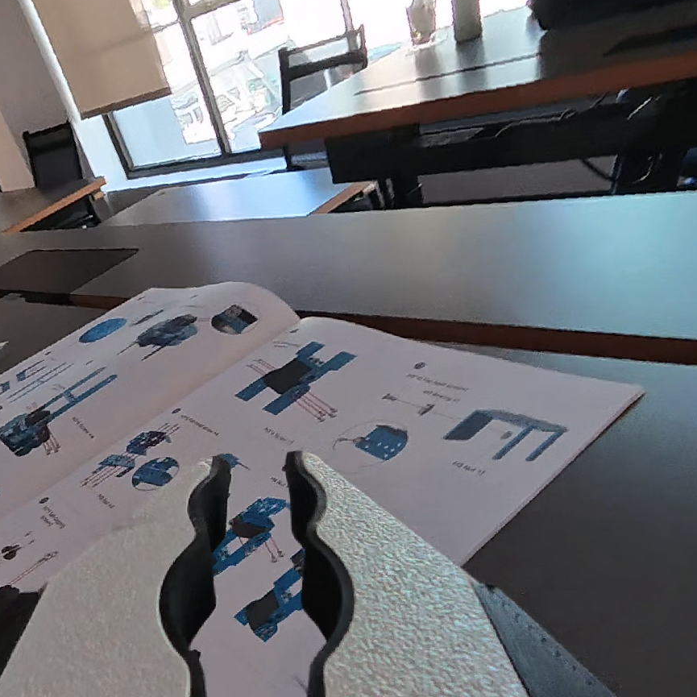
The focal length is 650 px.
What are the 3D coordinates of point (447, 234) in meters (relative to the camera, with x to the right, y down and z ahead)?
(0.063, -0.068, 0.484)

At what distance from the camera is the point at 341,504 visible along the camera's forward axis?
0.112 m

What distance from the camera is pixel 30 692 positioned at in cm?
6.6

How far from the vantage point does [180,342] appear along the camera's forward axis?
0.401m

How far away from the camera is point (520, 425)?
10.66 inches

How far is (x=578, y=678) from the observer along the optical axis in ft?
0.251

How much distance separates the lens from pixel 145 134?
539.5 centimetres

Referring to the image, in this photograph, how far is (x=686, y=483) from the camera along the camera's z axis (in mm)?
223

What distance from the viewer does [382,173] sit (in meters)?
1.476

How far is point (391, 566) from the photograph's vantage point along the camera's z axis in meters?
0.095
